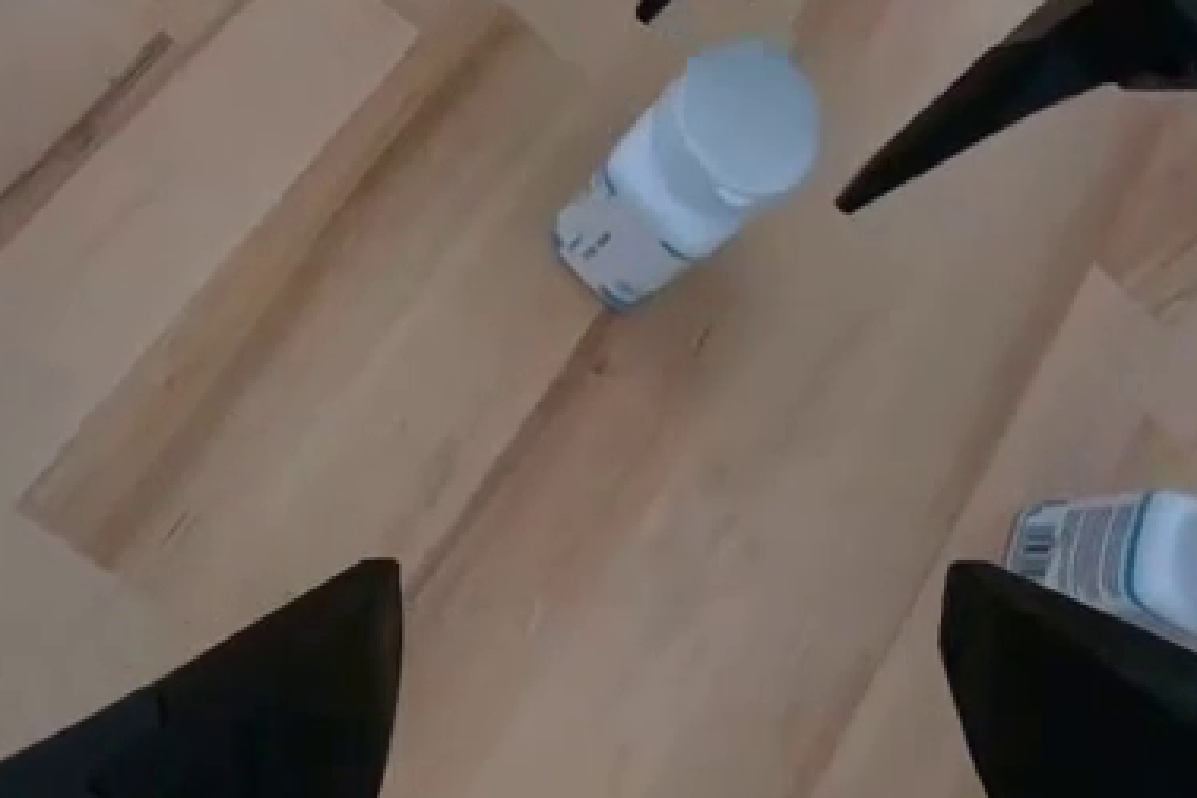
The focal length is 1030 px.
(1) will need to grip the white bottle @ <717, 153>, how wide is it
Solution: approx. 3.7 cm
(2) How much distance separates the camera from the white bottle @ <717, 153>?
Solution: approx. 24.0 cm
